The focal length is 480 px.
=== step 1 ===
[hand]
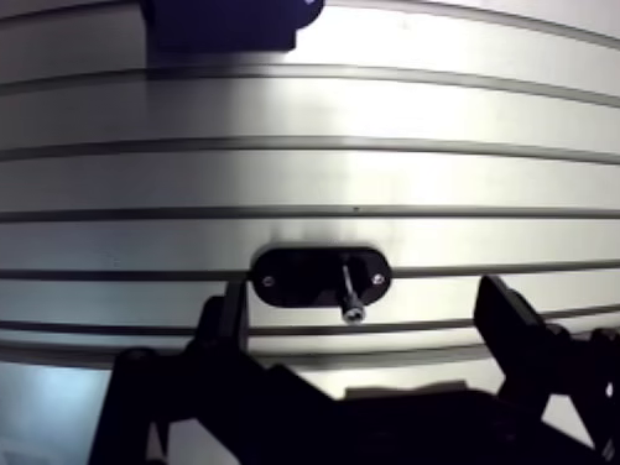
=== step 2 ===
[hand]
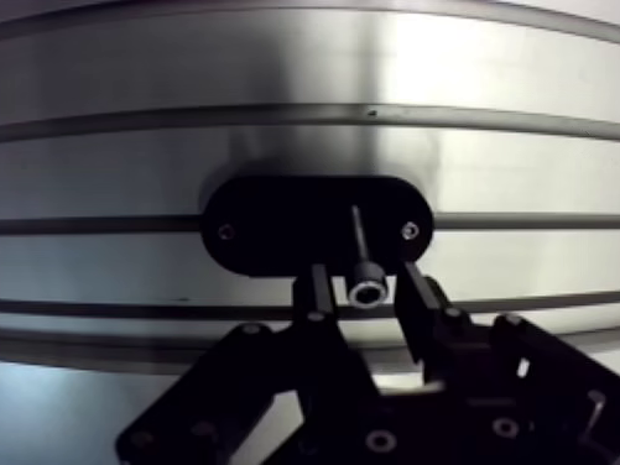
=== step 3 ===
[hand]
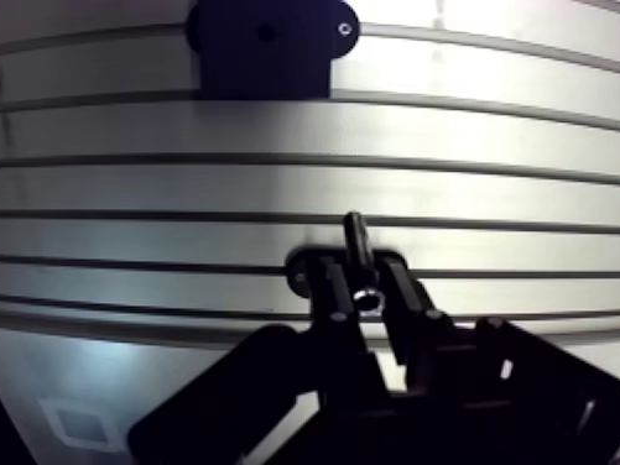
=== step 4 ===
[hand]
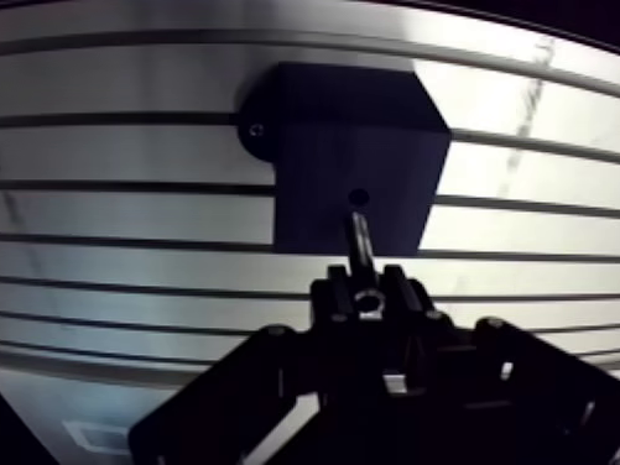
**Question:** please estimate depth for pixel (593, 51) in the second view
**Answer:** 18.7 centimetres.

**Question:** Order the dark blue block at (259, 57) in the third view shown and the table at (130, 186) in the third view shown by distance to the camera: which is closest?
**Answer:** The dark blue block.

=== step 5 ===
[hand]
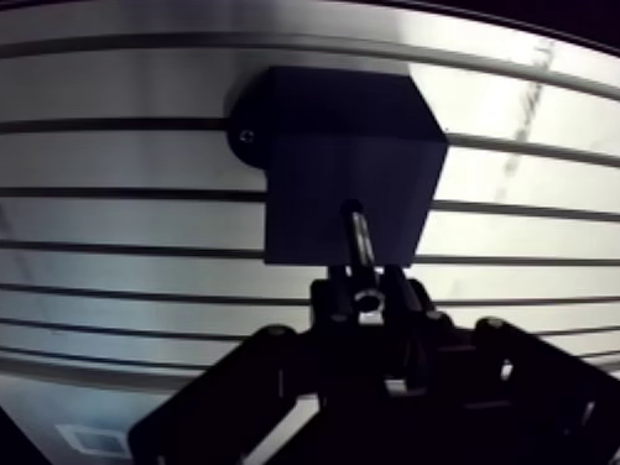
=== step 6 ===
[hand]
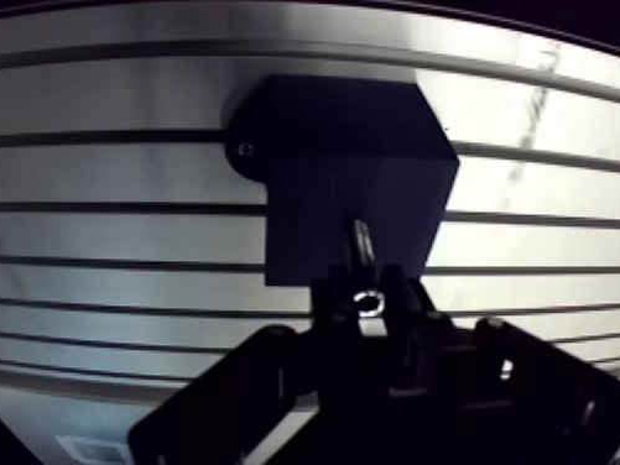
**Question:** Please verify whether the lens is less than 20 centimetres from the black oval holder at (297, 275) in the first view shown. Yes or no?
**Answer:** No.

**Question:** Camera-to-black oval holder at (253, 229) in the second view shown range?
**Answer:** 20.7 centimetres.

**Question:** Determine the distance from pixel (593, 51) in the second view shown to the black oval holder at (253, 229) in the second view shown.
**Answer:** 18.5 centimetres.

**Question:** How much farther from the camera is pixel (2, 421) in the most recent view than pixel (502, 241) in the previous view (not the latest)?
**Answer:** 11.8 centimetres.

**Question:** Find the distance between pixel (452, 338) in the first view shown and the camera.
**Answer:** 39.5 centimetres.

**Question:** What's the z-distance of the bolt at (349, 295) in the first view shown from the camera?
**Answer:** 32.2 centimetres.

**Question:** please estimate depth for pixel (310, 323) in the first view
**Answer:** 37.3 centimetres.

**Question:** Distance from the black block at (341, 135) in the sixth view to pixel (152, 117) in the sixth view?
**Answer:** 10.8 centimetres.

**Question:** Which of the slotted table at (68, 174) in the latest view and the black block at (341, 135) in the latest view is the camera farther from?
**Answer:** The slotted table.

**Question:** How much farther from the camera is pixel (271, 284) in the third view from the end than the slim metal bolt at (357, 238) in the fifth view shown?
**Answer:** 16.6 centimetres.

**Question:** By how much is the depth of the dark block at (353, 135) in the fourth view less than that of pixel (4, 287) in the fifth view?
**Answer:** 14.2 centimetres.

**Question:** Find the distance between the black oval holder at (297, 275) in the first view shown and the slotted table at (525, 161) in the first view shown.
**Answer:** 19.8 centimetres.

